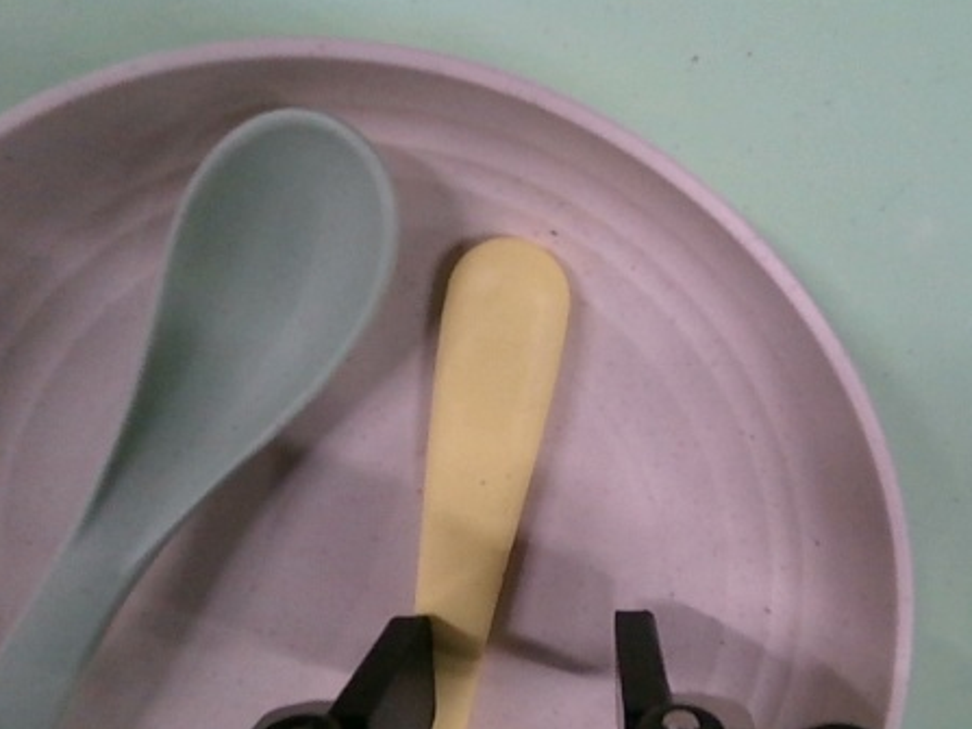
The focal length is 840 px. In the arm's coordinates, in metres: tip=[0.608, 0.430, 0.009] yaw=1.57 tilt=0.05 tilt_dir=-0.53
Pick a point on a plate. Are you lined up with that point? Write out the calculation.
Plate: pixel (746, 482)
Where the gripper would land: (523, 650)
Error right in the image ≈ 0.044 m
Error up in the image ≈ 0.034 m
Image right, in the arm's axes = (cos(yaw), sin(yaw)) = (cos(1.57), sin(1.57)) = (0.001, 1.000)
Image up, in the arm's axes = (-sin(yaw), cos(yaw)) = (-1.000, 0.001)
Move = error right × image right + error up × image up = 0.044 × (0.001, 1.000) + 0.034 × (-1.000, 0.001) = (-0.034, 0.044) m
Goal = tip + move = (0.608, 0.430) + (-0.034, 0.044) = (0.574, 0.474) m
Length of the move = √((-0.034)² + 0.044²) = 0.056 m
Lined up (within 0.02 m)? 0.056 ≥ 0.02, so no
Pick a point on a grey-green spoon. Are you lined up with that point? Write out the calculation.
Grey-green spoon: pixel (246, 351)
Where the gripper would land: (523, 650)
Error right in the image ≈ -0.047 m
Error up in the image ≈ 0.062 m
Image right, in the arm's axes = (cos(yaw), sin(yaw)) = (cos(1.57), sin(1.57)) = (0.001, 1.000)
Image up, in the arm's axes = (-sin(yaw), cos(yaw)) = (-1.000, 0.001)
Move = error right × image right + error up × image up = -0.047 × (0.001, 1.000) + 0.062 × (-1.000, 0.001) = (-0.062, -0.047) m
Goal = tip + move = (0.608, 0.430) + (-0.062, -0.047) = (0.546, 0.383) m
Length of the move = √((-0.062)² + (-0.047)²) = 0.078 m
Lined up (within 0.02 m)? 0.078 ≥ 0.02, so no
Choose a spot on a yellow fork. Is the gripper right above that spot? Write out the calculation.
Yellow fork: pixel (494, 390)
Where the gripper would land: (523, 650)
Error right in the image ≈ -0.003 m
Error up in the image ≈ 0.054 m
Image right, in the arm's axes = (cos(yaw), sin(yaw)) = (cos(1.57), sin(1.57)) = (0.001, 1.000)
Image up, in the arm's axes = (-sin(yaw), cos(yaw)) = (-1.000, 0.001)
Move = error right × image right + error up × image up = -0.003 × (0.001, 1.000) + 0.054 × (-1.000, 0.001) = (-0.054, -0.003) m
Goal = tip + move = (0.608, 0.430) + (-0.054, -0.003) = (0.554, 0.427) m
Length of the move = √((-0.054)² + (-0.003)²) = 0.054 m
Lined up (within 0.02 m)? 0.054 ≥ 0.02, so no
